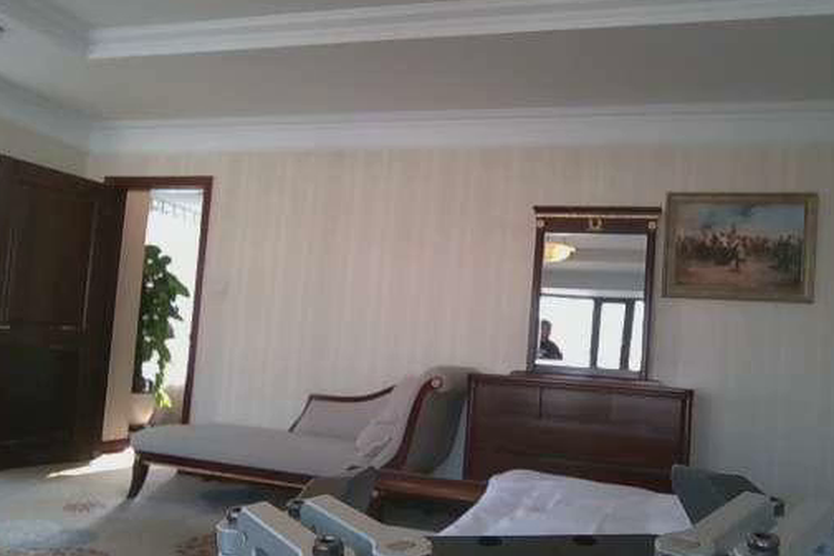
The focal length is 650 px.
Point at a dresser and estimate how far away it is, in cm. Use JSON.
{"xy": [579, 429], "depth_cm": 330.1}
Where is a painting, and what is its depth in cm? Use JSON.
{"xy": [738, 247], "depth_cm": 361.0}
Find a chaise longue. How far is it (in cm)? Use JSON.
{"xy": [290, 439], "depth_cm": 384.1}
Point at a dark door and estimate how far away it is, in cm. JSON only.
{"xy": [30, 311], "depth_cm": 422.7}
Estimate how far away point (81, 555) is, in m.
2.704
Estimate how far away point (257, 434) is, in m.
3.904
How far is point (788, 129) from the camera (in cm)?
359.1
